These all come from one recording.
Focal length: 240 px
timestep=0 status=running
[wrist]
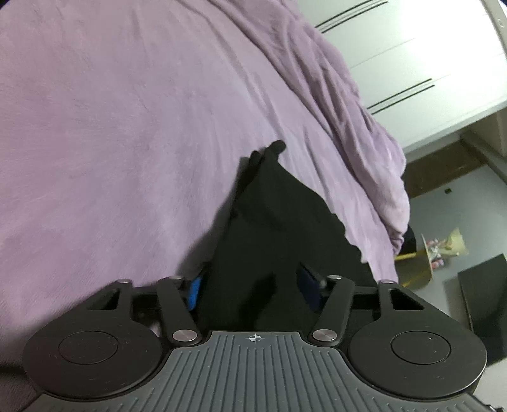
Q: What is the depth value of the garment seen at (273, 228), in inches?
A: 7.2 inches
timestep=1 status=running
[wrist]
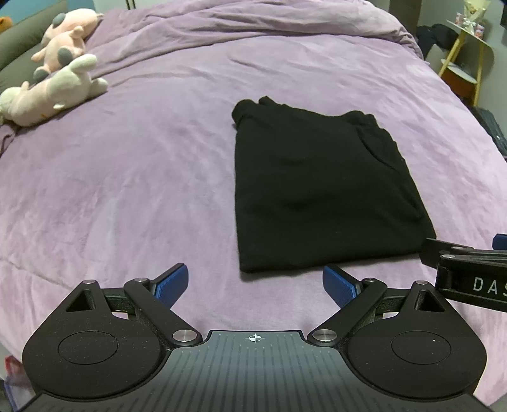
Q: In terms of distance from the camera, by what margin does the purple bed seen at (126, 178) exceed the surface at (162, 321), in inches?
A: 9.6 inches
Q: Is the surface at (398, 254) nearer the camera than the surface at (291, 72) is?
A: yes
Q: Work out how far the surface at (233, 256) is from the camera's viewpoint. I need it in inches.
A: 9.2 inches
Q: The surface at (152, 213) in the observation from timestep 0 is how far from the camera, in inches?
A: 4.9 inches
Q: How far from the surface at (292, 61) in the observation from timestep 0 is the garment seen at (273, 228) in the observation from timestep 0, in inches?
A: 19.6 inches
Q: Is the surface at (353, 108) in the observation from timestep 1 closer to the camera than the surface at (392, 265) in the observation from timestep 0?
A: yes
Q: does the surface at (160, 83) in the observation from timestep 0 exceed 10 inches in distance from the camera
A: no
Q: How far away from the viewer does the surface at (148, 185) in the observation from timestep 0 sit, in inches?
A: 5.1 inches
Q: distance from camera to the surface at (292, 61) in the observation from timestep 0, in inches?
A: 19.5 inches
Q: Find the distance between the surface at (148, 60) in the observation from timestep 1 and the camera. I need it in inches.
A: 24.1 inches
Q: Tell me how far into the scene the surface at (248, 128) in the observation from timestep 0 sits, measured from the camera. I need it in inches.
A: 10.2 inches
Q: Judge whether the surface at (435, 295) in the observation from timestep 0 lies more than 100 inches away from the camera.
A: no
